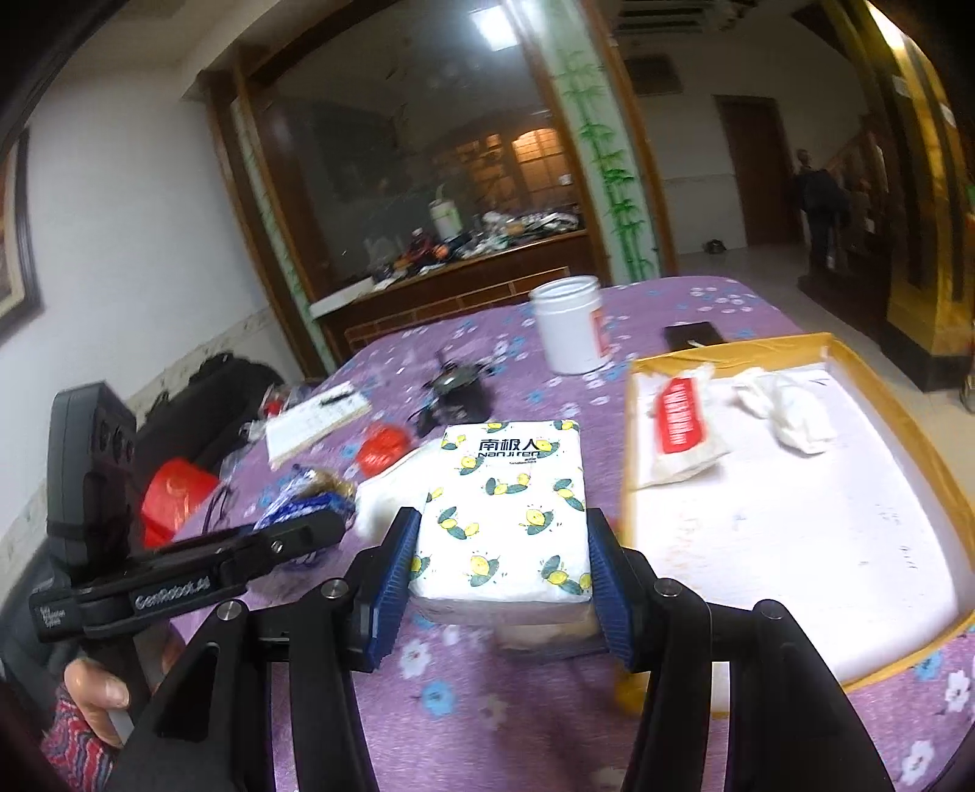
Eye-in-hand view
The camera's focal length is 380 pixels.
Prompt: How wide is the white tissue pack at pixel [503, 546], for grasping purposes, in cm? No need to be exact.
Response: That'd be about 5 centimeters.

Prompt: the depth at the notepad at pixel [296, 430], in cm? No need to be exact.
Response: It's about 57 centimeters away.

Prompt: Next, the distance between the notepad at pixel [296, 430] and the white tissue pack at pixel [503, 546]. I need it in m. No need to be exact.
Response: Just about 0.58 meters.

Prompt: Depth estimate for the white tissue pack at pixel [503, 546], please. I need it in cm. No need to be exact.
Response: Looks like 10 centimeters.

